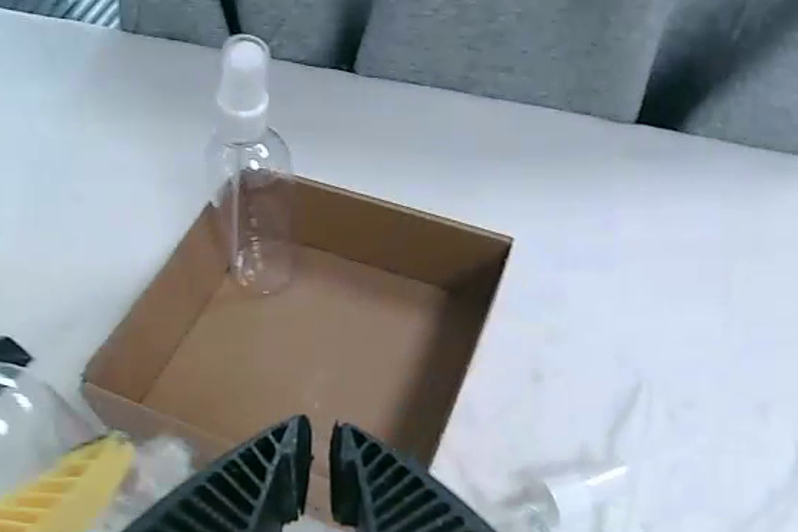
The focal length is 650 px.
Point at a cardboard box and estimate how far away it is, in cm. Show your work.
Location: (311, 338)
Edges: (164, 267), (456, 395)
Apparent size = √((456 − 164)² + (395 − 267)²) = 319 px
Physical size ≈ 15.9 cm
Depth = focal length × physical size / apparent size = 650 × 15.9 / 319 = 32.4 cm
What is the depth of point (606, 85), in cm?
42.1
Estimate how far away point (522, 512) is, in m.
0.299
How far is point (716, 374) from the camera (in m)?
0.337
